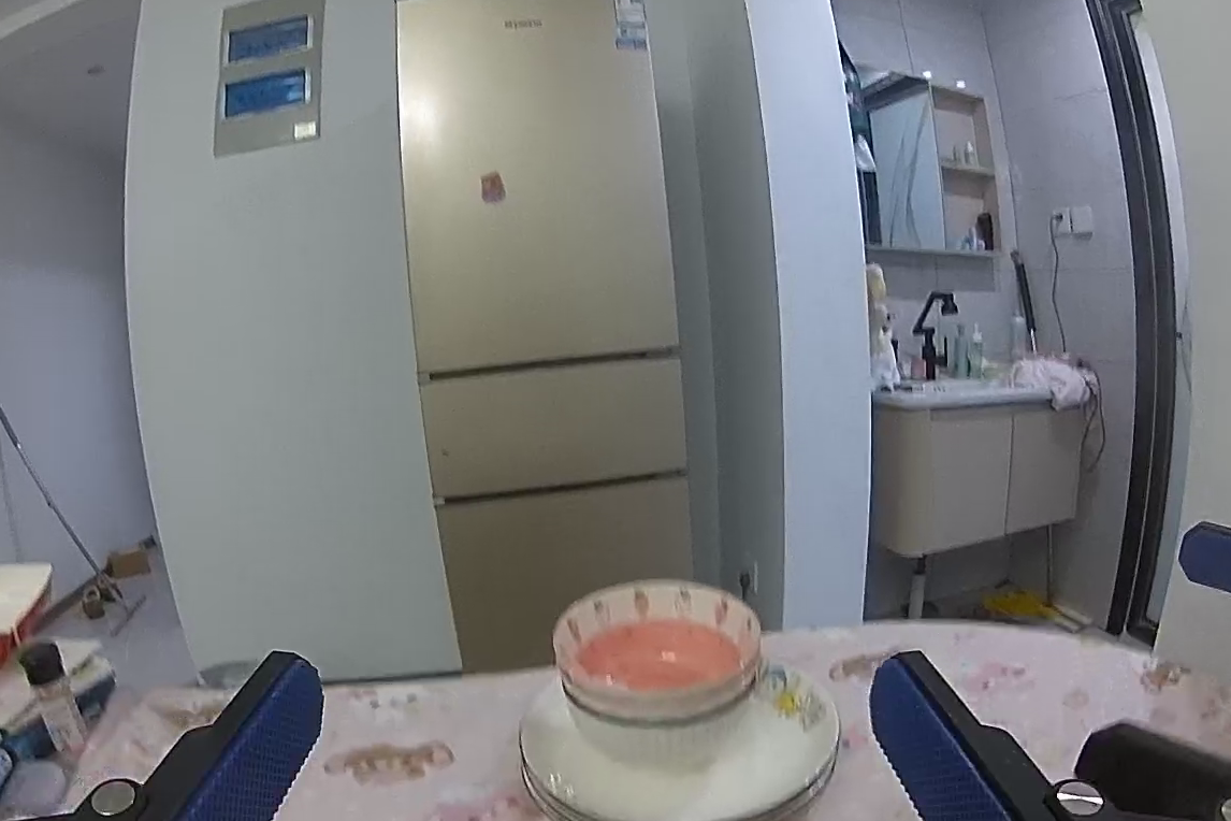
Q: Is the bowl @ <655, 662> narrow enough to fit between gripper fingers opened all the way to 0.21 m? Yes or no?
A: yes
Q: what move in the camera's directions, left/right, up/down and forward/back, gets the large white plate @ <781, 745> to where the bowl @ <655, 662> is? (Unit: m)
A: left 0.087 m; up 0.063 m; forward 0.004 m
